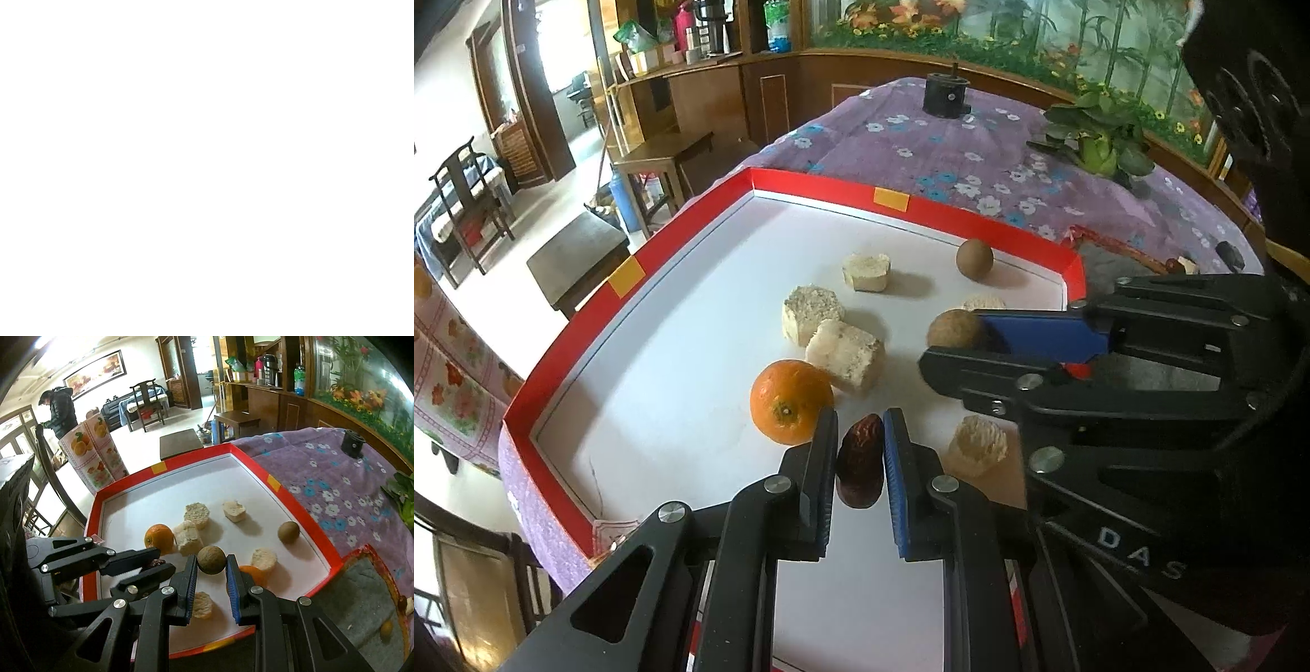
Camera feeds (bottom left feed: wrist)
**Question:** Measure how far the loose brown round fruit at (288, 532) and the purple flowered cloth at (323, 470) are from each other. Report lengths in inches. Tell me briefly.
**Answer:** Straight line: 7.7 inches.

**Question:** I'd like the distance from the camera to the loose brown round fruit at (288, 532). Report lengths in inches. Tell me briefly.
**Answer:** Somewhere near 5.9 inches.

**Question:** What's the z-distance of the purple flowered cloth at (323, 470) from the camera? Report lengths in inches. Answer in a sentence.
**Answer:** It's about 9.3 inches away.

